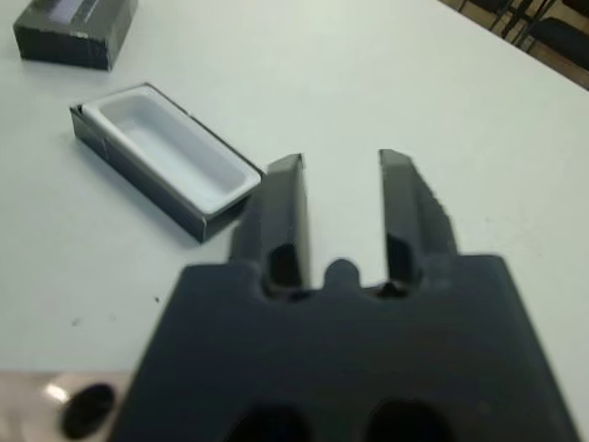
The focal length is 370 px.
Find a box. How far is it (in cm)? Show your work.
Position in the image: (168, 149)
Opposite edges: (133, 184), (189, 117)
Apparent size = sqrt((189 - 133)**2 + (184 - 117)**2) = 87 px
Physical size ~ 5.0 cm
Distance = focal length * physical size / apparent size = 370 * 5.0 / 87 = 21.3 cm
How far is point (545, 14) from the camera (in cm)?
227.3
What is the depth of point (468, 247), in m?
0.26
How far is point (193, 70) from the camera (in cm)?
29.0
